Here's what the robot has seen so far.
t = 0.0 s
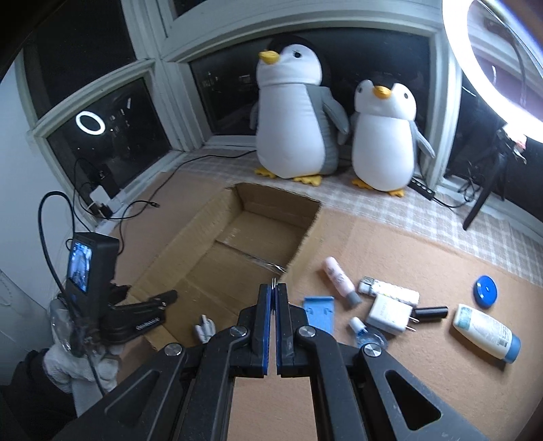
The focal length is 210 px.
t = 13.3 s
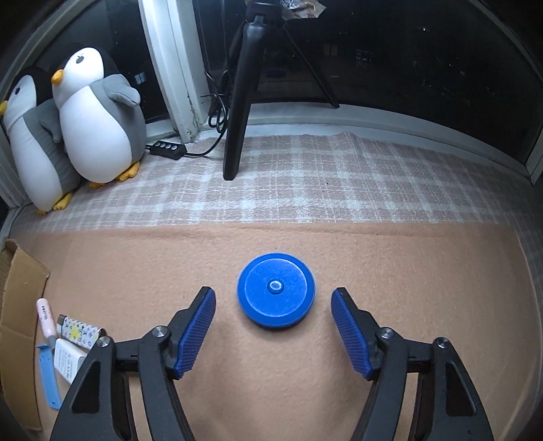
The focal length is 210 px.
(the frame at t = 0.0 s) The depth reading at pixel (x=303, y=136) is 341 millimetres.
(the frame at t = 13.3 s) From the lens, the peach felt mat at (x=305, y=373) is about 109 millimetres away.
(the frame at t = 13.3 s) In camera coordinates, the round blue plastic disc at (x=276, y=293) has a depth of 126 millimetres.
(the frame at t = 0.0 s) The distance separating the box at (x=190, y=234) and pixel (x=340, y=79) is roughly 415 millimetres.
